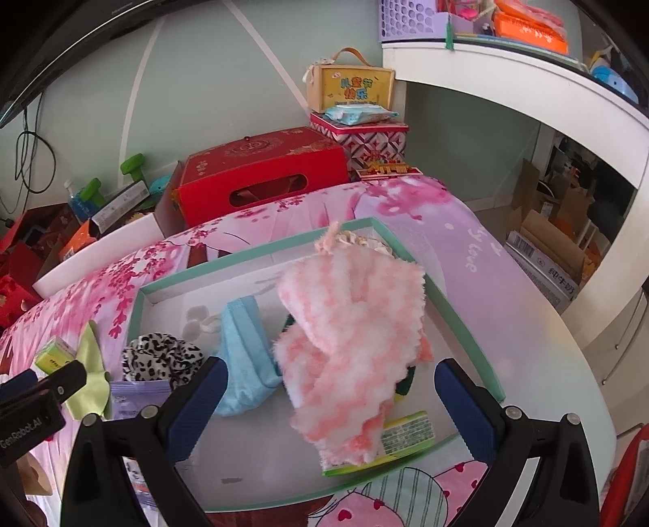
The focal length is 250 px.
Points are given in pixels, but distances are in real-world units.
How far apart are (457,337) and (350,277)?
0.113m

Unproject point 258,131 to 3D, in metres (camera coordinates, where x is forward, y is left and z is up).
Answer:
(0.567, 0.191, 0.423)

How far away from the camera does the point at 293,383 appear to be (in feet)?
0.443

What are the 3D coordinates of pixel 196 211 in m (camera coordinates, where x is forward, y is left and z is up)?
(0.400, 0.244, 0.139)

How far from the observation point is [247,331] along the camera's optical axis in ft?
0.561

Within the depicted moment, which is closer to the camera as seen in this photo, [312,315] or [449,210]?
[312,315]

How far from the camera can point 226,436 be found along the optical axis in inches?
6.20

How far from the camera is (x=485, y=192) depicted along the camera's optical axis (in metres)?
1.074

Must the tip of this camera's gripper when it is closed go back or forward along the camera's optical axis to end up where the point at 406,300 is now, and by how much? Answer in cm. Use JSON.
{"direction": "forward", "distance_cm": 3.0}

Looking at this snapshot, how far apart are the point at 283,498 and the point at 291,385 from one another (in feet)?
0.305

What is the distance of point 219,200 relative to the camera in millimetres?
410

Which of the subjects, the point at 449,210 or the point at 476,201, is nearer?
the point at 449,210

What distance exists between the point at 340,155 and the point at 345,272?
0.400 meters

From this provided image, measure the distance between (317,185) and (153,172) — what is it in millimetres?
478

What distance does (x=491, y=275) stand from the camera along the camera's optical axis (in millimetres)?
250

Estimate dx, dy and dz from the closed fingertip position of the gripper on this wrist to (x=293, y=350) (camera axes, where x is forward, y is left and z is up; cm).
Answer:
(2.0, 2.3, -0.3)

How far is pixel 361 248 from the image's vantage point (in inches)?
6.70

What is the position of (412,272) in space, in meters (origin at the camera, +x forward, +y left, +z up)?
(0.182, -0.063, 0.010)

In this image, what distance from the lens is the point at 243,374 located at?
0.146 metres

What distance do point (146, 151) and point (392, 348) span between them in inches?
29.05

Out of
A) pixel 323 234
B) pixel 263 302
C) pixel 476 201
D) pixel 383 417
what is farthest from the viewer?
pixel 476 201

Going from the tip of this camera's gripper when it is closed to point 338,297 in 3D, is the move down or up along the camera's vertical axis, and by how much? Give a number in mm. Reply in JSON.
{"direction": "up", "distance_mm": 30}

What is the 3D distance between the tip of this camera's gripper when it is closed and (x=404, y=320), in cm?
5.2

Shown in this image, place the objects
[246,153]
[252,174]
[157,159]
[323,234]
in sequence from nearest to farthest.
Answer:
1. [323,234]
2. [252,174]
3. [246,153]
4. [157,159]

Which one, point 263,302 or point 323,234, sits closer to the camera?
point 263,302

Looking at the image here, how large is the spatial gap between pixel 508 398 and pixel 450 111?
0.973m

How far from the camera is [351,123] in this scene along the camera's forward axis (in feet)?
1.502
